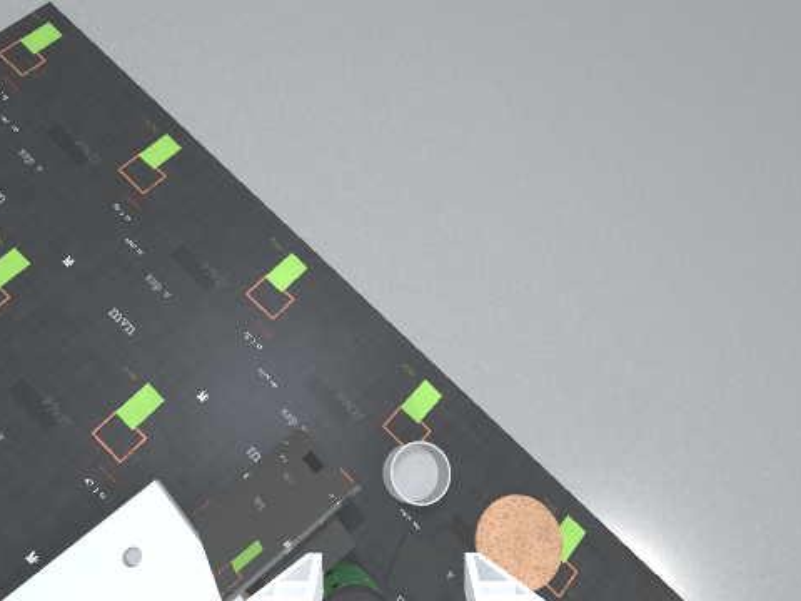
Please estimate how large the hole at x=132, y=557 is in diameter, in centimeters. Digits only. 1.6
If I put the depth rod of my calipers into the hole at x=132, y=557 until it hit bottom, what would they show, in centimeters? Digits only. 1.2
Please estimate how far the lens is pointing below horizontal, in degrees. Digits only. 70
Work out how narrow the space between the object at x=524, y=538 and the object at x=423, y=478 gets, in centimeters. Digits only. 5.1
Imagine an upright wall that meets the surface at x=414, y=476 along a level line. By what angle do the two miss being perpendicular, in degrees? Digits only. 0
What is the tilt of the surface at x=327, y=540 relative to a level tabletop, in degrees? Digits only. 0
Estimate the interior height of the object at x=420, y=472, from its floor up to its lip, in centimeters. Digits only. 3.8
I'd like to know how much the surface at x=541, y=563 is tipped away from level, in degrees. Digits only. 0
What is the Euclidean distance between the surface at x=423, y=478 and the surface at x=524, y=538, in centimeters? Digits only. 11.3
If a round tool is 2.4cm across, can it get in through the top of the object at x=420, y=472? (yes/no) Yes
